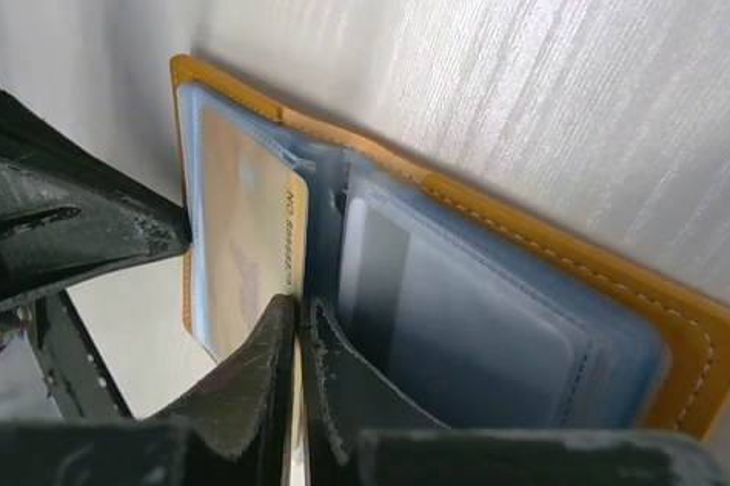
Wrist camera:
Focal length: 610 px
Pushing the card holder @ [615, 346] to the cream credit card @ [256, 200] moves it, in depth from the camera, farther
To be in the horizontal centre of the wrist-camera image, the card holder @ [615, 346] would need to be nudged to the left.
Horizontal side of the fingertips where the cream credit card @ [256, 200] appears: left
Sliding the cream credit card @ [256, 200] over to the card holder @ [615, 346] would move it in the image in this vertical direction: down.
